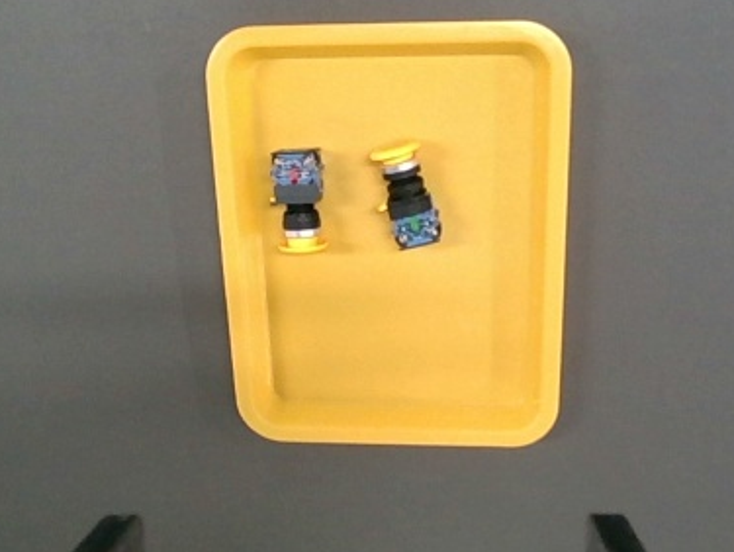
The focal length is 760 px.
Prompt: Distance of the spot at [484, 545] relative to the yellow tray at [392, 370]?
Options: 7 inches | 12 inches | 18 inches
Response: 7 inches

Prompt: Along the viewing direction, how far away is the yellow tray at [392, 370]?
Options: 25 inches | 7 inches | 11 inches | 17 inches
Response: 25 inches

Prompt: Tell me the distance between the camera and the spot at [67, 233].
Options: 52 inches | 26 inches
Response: 26 inches

